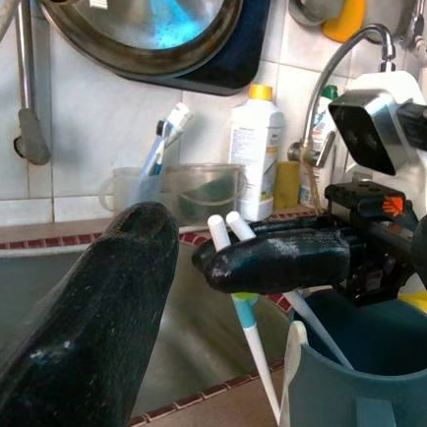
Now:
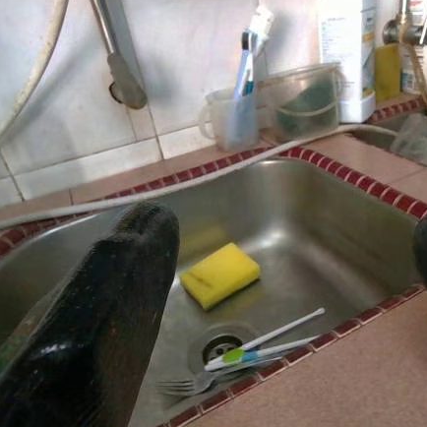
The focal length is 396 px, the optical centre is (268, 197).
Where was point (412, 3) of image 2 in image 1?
[314, 132]
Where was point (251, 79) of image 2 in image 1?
[160, 162]
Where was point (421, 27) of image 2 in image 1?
[319, 152]
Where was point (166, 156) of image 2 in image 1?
[57, 219]
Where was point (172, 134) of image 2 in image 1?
[70, 198]
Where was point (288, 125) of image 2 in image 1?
[187, 211]
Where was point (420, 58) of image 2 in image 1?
[316, 178]
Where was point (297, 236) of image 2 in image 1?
[177, 323]
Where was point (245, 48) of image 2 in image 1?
[159, 134]
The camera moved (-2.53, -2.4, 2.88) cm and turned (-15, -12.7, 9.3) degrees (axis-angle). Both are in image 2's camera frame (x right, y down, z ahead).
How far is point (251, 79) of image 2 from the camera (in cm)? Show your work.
Same point in image 1: (160, 162)
Lens distortion: small
Corrected for the turn = (160, 162) rotated by (15, 12.7, -9.3) degrees = (234, 68)
Parallax in x = 234 − 251 = -17 px
Pixels from centre = 234 − 268 = -34 px
Depth = (focal length × move right − pixels from centre × move ahead) ÷ parallax = (396 × (-2.53) − (-34) × 2.88) ÷ (-17) = (-1001.88 − (-97.92)) ÷ (-17) = -903.96 ÷ (-17) = 53.2 cm
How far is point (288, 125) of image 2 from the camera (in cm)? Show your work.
Same point in image 1: (187, 211)
Lens distortion: small
Corrected for the turn = (187, 211) rotated by (15, 12.7, -9.3) degrees = (270, 113)
Parallax in x = 270 − 288 = -18 px
Pixels from centre = 270 − 268 = 2 px
Depth = (focal length × move right − pixels from centre × move ahead) ÷ parallax = (396 × (-2.53) − 2 × 2.88) ÷ (-18) = (-1001.88 − 5.76) ÷ (-18) = -1007.64 ÷ (-18) = 56.0 cm
